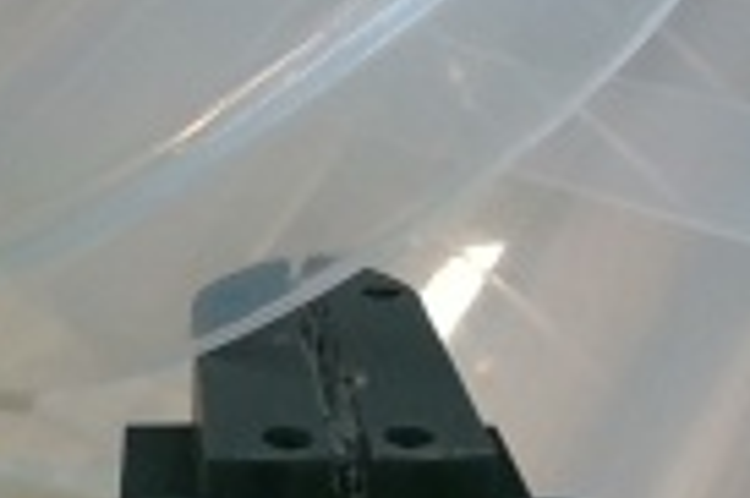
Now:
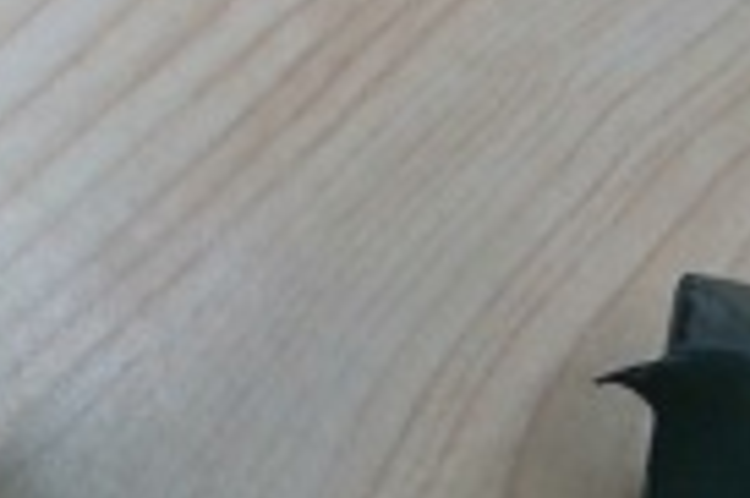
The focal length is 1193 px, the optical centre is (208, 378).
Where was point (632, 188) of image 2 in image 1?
out of view
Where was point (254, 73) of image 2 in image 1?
out of view
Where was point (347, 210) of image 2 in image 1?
out of view
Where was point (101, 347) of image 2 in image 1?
out of view
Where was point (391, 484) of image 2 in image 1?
out of view
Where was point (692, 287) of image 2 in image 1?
on the gripper
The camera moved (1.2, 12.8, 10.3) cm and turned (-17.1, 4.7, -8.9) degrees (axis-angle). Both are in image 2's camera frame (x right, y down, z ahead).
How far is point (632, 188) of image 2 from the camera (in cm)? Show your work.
In image 1: out of view, so can't triangulate
Depth ~ 11.9 cm
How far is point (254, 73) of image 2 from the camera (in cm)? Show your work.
In image 1: out of view, so can't triangulate
Depth ~ 12.7 cm
